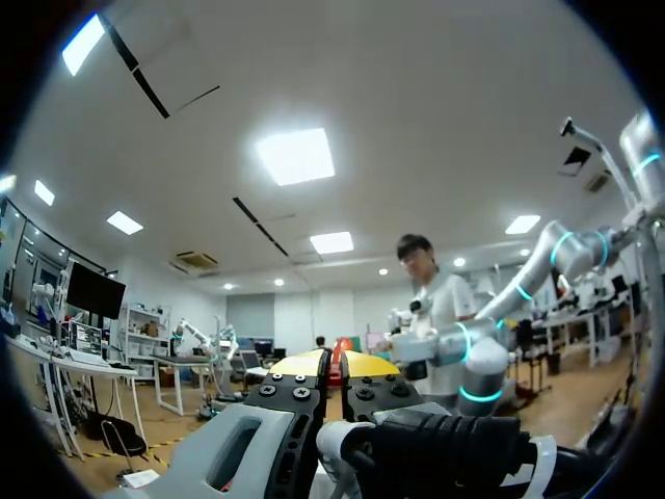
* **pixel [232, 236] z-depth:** 3.05 m
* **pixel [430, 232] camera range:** 3.38 m
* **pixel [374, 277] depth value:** 4.92 m
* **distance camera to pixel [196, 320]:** 4.64 m
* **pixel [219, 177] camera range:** 1.91 m
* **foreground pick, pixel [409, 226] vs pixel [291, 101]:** Pixel [291, 101]
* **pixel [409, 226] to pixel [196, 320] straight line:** 5.33 m
